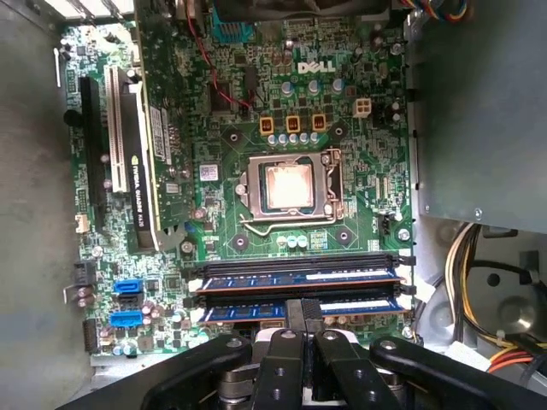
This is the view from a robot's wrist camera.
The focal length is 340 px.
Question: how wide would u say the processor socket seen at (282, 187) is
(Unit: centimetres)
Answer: 4.8

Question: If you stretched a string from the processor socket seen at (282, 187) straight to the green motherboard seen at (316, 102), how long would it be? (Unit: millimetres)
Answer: 65

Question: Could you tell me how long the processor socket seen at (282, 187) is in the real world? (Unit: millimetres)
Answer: 76

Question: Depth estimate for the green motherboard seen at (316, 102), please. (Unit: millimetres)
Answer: 241

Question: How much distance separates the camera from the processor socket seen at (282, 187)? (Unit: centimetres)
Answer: 23.9

